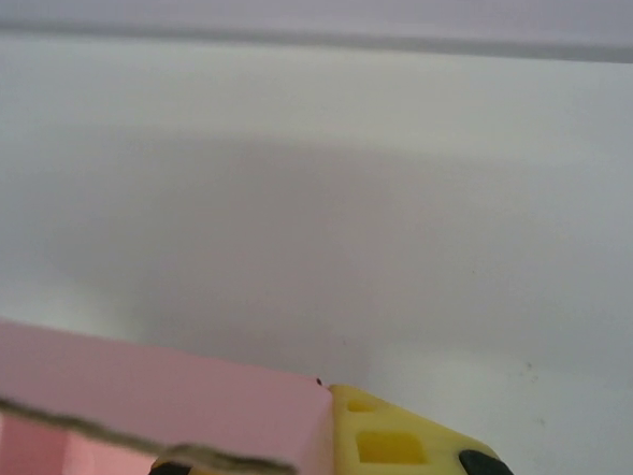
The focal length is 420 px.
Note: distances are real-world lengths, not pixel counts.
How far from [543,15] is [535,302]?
0.226m

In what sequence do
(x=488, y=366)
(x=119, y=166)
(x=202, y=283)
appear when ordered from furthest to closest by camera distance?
(x=119, y=166) > (x=202, y=283) > (x=488, y=366)

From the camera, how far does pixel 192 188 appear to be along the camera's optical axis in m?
0.319

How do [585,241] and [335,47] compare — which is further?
[335,47]

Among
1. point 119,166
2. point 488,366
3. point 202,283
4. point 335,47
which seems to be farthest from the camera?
point 335,47

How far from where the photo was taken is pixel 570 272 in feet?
0.873

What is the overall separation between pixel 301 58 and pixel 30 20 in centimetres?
27.9

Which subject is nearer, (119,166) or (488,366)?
(488,366)

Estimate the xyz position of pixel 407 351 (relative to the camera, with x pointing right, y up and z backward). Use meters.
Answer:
(0.055, -0.069, -0.251)

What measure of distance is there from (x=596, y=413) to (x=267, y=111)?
0.307 metres

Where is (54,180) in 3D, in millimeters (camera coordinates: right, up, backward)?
(-209, 46, -333)

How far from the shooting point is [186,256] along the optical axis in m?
0.292

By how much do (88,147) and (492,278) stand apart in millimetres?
328

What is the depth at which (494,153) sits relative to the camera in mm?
313

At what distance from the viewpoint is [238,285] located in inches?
10.99

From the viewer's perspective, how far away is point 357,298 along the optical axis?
0.269 m

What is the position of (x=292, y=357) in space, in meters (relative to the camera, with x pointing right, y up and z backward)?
(-0.014, -0.073, -0.254)

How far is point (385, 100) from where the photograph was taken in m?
0.345

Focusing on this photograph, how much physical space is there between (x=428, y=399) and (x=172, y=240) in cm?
19.9

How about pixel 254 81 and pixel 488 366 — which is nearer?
pixel 488 366

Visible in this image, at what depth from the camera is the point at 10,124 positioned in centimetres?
36.7

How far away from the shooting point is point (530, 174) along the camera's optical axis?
11.90 inches

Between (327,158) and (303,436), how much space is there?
0.885 feet
